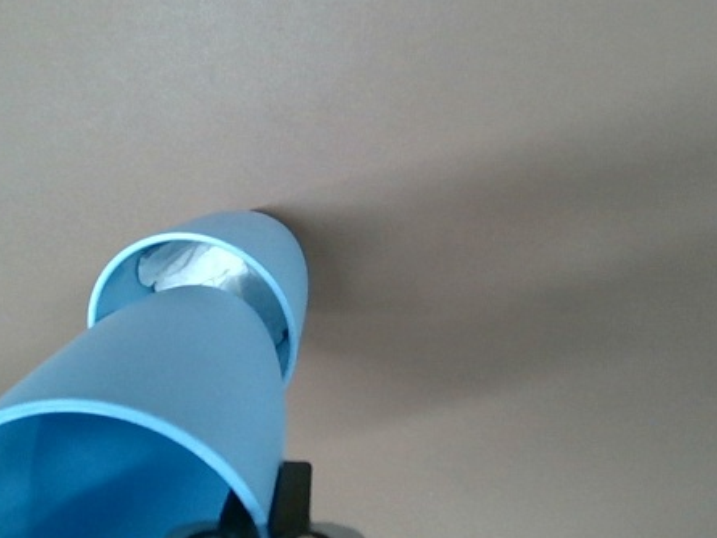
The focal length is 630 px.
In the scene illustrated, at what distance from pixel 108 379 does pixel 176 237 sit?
10.9cm

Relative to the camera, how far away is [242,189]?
0.31 metres

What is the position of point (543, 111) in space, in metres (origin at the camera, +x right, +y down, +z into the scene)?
(0.086, -0.073, 0.297)

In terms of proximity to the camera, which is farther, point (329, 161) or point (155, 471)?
point (329, 161)

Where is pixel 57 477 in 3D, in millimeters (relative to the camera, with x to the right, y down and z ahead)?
(-82, 57, 163)

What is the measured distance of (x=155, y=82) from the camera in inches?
11.89

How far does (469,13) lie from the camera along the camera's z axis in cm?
28.7

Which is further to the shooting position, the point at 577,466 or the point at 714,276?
the point at 577,466

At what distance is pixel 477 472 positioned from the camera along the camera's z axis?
13.74 inches

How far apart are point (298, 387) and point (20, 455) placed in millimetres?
195

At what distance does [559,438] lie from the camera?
34.1cm

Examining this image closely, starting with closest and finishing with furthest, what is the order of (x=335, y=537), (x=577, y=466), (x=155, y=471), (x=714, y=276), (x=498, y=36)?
(x=335, y=537) < (x=155, y=471) < (x=498, y=36) < (x=714, y=276) < (x=577, y=466)

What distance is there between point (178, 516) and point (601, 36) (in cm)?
26.3

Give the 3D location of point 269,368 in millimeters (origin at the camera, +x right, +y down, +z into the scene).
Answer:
(-25, 28, 176)

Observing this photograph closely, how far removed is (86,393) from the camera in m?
0.12

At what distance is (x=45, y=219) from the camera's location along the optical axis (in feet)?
1.06

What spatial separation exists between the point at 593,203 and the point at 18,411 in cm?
26.8

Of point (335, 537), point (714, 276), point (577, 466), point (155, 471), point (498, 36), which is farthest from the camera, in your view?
point (577, 466)

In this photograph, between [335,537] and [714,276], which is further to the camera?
[714,276]

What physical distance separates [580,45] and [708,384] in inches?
7.17

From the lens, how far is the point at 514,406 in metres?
0.34

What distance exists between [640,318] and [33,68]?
330 mm

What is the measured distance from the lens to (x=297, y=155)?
308 millimetres
